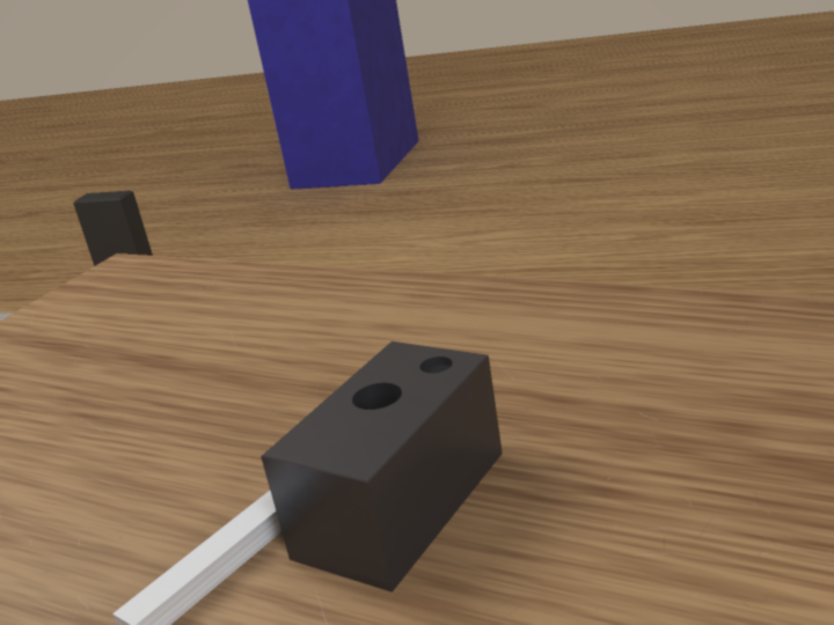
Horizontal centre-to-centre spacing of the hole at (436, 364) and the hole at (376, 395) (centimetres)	3.1 cm
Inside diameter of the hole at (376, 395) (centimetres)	2.1 cm
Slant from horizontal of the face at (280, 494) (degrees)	90 degrees
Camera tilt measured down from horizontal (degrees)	25 degrees
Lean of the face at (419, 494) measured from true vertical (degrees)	0 degrees
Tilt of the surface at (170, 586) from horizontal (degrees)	1 degree
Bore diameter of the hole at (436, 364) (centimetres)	1.4 cm
